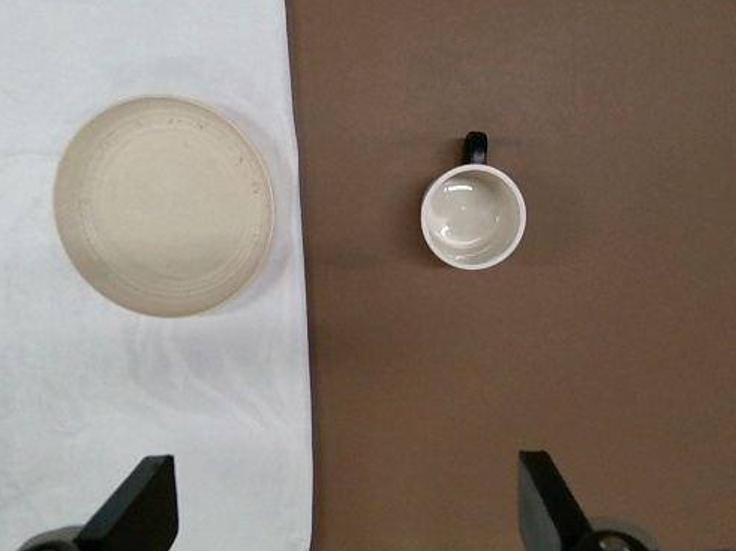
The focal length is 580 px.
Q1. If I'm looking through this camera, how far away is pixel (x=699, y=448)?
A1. 64.6 cm

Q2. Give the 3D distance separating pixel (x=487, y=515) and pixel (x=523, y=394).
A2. 15.3 cm

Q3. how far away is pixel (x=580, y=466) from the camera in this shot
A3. 65.7 cm

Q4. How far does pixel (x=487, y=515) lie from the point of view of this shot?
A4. 67.4 cm

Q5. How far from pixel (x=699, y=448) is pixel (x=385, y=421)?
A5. 35.5 cm

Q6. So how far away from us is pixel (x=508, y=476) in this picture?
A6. 66.3 cm

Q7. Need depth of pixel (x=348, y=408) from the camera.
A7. 65.6 cm

